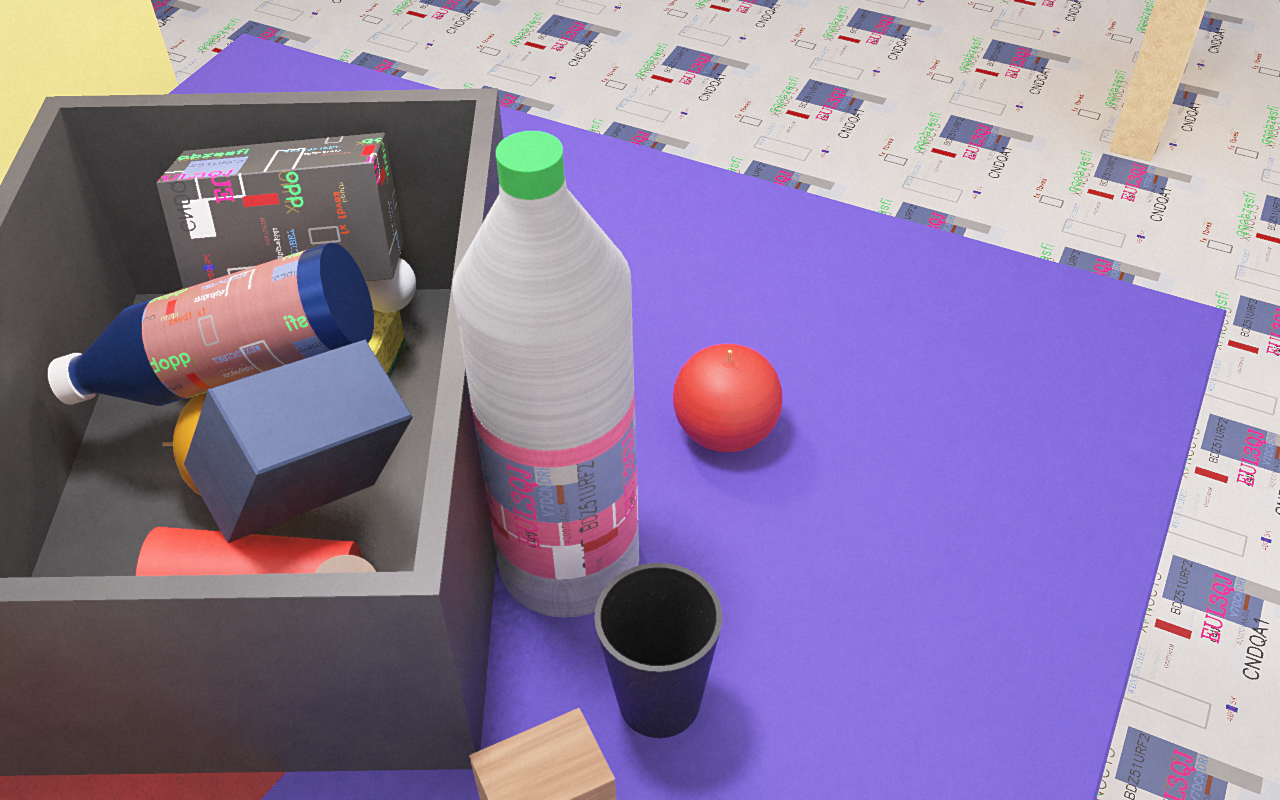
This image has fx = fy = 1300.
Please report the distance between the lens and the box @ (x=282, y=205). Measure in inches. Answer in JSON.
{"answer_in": 32.0}
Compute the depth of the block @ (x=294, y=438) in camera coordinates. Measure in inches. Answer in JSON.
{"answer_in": 27.4}
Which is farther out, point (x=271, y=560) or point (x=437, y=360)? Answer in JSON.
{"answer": "point (x=437, y=360)"}
